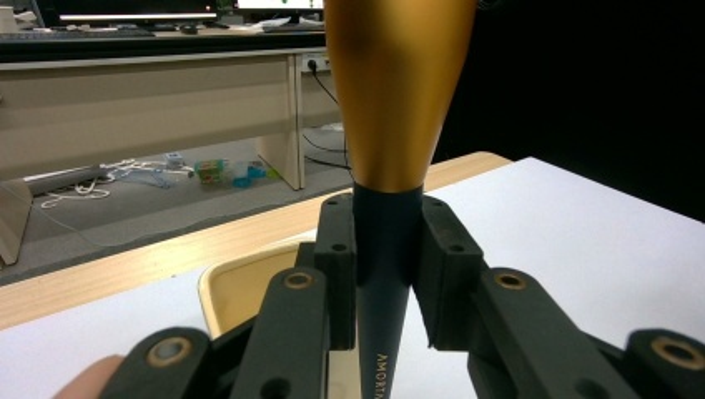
The handle @ <386, 266> is less than 20 centimeters from camera, true?
yes
the depth at pixel <185, 122>?
145.9 centimeters
Is the camera closer to pixel <40, 173> than to pixel <635, 221>?
no
Checking: how far is pixel <632, 230> from my camera right now?
45.1 centimeters
